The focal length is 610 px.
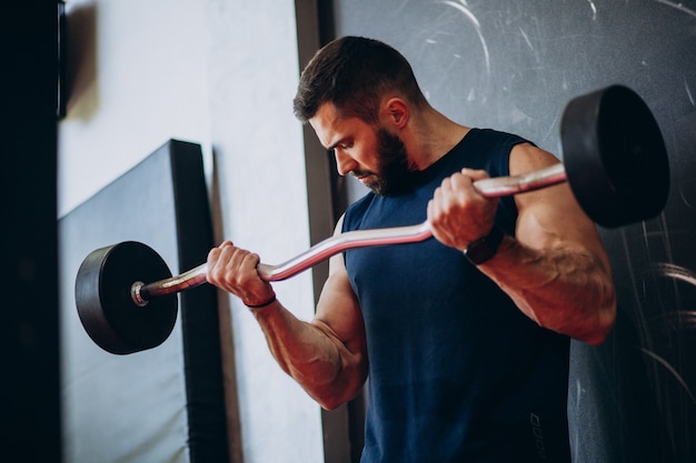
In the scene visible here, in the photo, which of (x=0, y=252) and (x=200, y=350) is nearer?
(x=200, y=350)

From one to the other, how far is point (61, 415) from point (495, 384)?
8.92 ft

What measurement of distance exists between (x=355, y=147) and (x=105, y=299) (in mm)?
623

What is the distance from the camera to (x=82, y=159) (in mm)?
3283

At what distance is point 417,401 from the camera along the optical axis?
1096 millimetres

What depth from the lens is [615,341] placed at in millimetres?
1189

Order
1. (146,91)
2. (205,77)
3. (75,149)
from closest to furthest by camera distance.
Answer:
(205,77)
(146,91)
(75,149)

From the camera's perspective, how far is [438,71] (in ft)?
5.13

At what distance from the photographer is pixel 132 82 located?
286cm

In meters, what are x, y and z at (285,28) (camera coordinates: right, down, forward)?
(-0.20, -0.63, 1.89)

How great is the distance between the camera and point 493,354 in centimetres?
105

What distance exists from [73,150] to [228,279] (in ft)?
8.62

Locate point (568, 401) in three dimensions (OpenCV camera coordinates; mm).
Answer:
(461, 355, 1271)

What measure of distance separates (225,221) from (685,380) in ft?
4.80

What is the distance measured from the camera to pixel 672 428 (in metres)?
1.09

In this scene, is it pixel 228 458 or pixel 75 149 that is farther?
pixel 75 149

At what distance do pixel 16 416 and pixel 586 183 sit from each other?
10.5 feet

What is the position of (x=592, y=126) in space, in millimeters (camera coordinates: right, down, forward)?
(284, -123, 708)

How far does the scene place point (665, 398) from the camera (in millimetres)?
1104

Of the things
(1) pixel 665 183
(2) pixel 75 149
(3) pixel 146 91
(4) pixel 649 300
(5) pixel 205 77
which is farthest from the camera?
(2) pixel 75 149

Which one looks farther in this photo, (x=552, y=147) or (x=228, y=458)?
(x=228, y=458)

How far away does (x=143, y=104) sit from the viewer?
2.75 m

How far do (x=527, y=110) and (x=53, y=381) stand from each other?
9.34 ft
